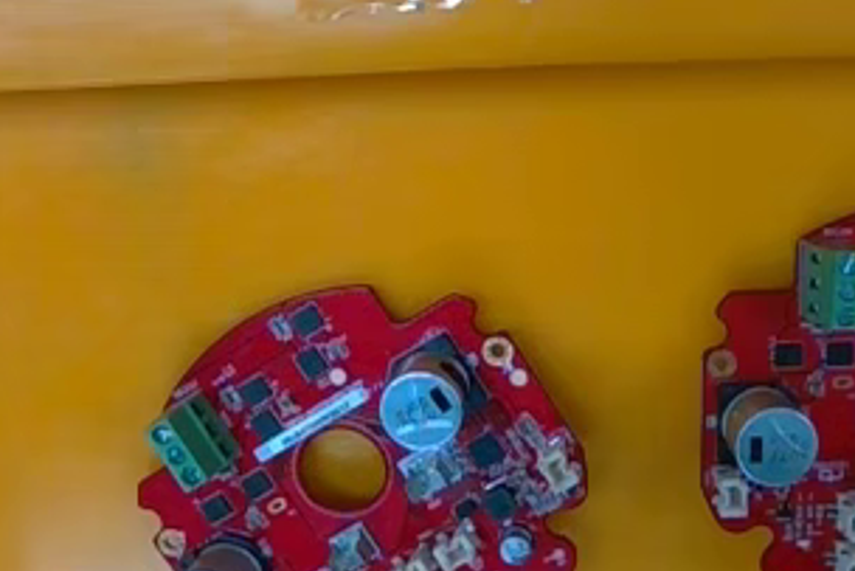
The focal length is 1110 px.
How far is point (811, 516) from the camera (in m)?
0.231
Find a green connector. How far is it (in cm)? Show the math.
Location: (192, 443)
Edges: (173, 408), (215, 478)
Size in the image = √((215 - 173)² + (478 - 408)²) = 82 px
Actual size ≈ 1.6 cm
Depth = focal length · actual size / size in the image = 1110 · 1.6 / 82 = 21.7 cm
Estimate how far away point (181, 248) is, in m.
0.224
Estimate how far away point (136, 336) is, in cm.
23.1
